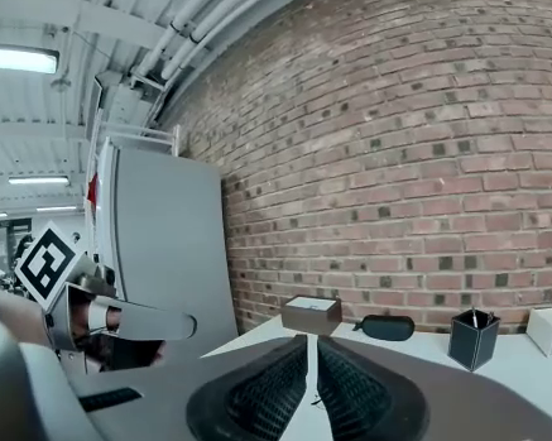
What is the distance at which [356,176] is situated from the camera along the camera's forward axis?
0.621m

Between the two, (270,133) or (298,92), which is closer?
(298,92)

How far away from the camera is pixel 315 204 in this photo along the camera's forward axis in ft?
2.395

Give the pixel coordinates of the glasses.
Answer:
[311, 402]

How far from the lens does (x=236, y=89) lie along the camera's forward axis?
1084 mm

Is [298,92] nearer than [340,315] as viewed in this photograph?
No

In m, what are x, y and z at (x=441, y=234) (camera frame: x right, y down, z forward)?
(0.490, 0.030, 0.438)

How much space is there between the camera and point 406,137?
51.0 centimetres

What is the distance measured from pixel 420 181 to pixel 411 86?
1.135 feet

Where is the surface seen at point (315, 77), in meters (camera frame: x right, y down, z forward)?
(0.147, -0.631, 0.735)

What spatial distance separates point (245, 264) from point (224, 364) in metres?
0.956

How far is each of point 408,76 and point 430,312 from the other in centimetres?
82.0

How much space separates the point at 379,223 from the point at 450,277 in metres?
0.289

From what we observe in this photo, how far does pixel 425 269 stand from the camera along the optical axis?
46.5 centimetres

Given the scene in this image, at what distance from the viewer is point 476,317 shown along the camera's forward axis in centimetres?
27.6

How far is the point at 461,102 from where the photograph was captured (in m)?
0.385

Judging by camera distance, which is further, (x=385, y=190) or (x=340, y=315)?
(x=340, y=315)

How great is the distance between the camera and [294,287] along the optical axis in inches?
31.17
